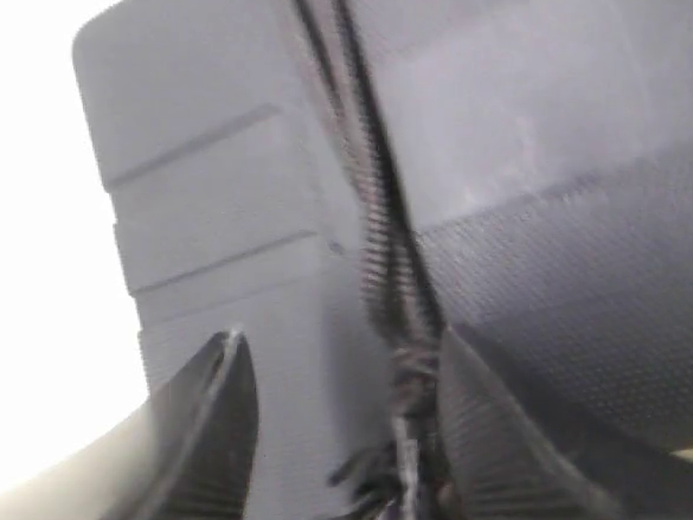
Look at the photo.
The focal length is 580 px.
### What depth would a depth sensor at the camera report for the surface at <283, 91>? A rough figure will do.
17 centimeters

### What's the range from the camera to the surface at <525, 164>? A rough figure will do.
14 centimeters

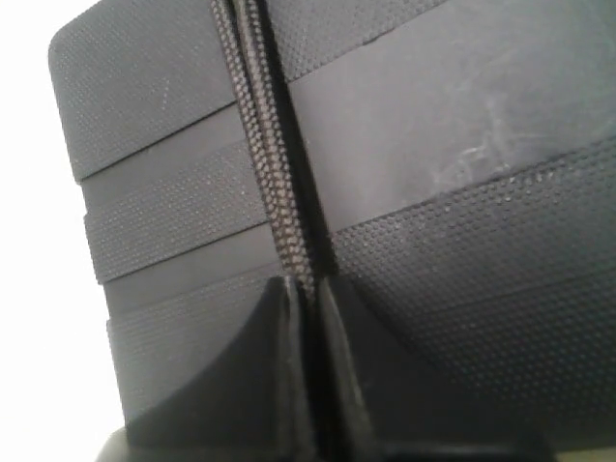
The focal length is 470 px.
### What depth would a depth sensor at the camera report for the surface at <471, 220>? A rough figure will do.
12 centimeters

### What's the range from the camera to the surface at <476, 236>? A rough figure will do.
12 centimeters

